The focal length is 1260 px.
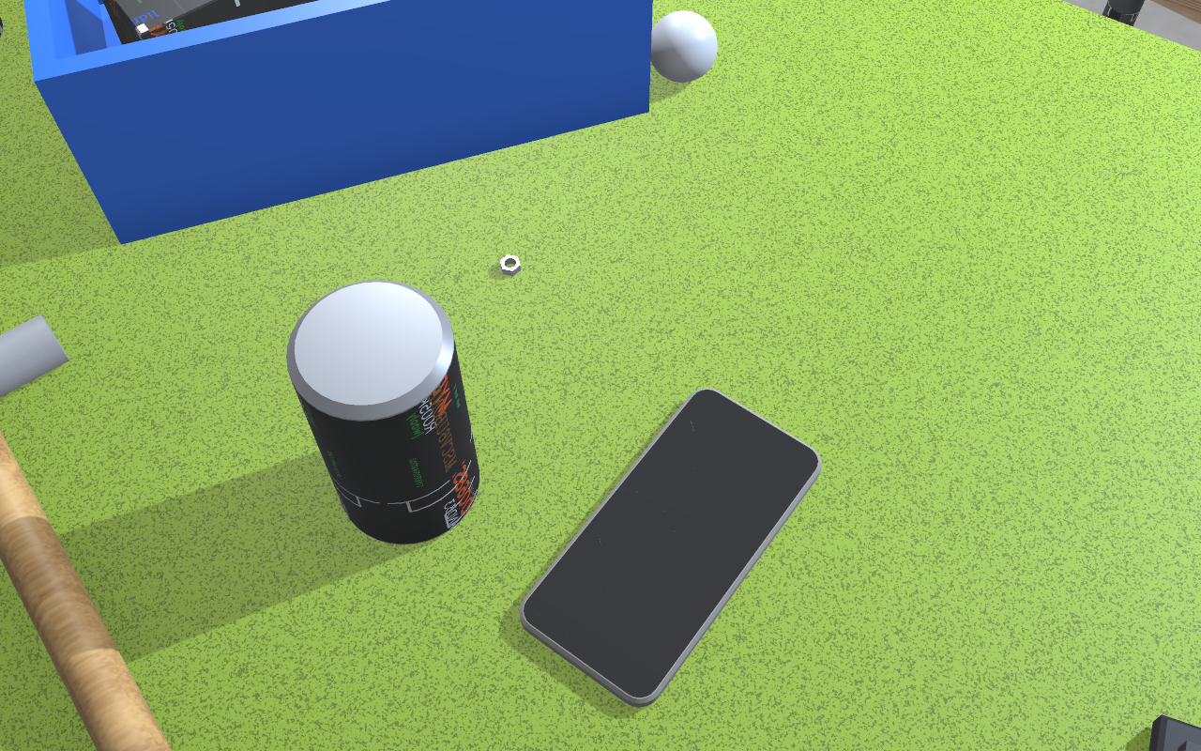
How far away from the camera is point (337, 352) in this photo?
492mm

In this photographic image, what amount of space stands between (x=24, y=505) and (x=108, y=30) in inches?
12.96

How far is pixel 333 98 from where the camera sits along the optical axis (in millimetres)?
640

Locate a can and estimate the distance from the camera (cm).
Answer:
[387,408], 48.1 cm

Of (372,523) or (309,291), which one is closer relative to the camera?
(372,523)

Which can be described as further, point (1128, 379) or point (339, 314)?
point (1128, 379)

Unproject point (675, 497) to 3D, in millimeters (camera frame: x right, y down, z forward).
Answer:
(35, 56, 585)

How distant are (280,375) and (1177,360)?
449mm

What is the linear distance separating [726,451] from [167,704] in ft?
0.896

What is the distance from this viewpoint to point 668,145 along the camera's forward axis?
71.1cm

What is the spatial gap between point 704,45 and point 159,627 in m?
0.418

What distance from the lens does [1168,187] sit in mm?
692

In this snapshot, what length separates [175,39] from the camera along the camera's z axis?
1.930ft

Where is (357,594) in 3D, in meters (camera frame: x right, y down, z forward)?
(-0.110, 0.099, 0.569)

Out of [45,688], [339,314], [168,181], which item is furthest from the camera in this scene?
[168,181]

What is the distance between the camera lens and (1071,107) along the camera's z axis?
2.374 ft

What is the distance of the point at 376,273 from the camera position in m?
0.665

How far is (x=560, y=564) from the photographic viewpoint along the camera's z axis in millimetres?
567

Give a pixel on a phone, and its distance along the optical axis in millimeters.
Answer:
(670,545), 572 millimeters
